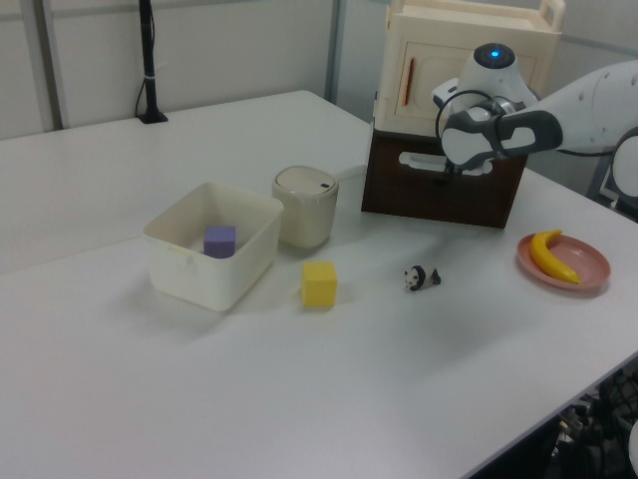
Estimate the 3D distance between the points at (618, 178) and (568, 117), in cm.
16.8
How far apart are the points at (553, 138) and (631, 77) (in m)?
0.131
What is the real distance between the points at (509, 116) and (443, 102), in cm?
27.0
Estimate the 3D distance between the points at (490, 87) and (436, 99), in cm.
16.4
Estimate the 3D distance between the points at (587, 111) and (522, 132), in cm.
10.0
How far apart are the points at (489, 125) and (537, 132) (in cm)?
9.2
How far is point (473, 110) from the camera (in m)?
1.018
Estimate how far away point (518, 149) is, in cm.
90.9
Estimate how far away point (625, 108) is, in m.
0.749
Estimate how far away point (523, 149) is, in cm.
90.0
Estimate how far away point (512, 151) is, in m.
0.921
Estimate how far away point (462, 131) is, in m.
0.995
